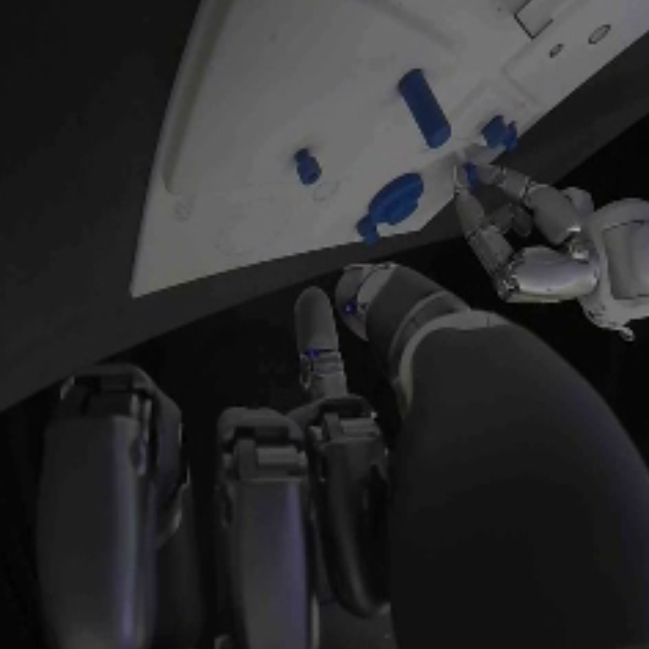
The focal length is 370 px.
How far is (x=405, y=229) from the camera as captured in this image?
485 millimetres

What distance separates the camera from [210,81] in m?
0.135

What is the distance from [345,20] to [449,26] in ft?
0.278

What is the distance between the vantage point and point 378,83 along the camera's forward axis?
188 mm

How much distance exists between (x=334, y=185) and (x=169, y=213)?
0.423 feet

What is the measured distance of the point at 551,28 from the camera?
0.203 meters

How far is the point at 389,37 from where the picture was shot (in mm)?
161

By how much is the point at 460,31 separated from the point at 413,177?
0.148 meters

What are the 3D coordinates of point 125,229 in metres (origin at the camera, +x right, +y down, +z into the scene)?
(-0.118, -0.046, 0.205)

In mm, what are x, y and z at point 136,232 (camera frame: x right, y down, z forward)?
(-116, -46, 215)

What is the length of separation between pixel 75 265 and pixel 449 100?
10.51 inches

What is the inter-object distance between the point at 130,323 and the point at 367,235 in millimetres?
230

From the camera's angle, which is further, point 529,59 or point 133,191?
point 529,59

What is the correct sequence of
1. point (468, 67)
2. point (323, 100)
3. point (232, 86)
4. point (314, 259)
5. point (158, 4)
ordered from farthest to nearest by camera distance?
point (314, 259), point (468, 67), point (323, 100), point (232, 86), point (158, 4)

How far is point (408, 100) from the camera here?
0.634 ft

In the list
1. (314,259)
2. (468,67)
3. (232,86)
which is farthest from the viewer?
(314,259)

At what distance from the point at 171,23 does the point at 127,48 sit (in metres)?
0.018

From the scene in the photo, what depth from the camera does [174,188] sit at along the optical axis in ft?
0.568

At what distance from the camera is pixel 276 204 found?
0.267 m

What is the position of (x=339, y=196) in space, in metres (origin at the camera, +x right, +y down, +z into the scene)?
(0.011, -0.085, 0.304)

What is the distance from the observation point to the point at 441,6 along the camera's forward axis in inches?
6.65

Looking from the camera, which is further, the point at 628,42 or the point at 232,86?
the point at 628,42

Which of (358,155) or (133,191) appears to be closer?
(133,191)
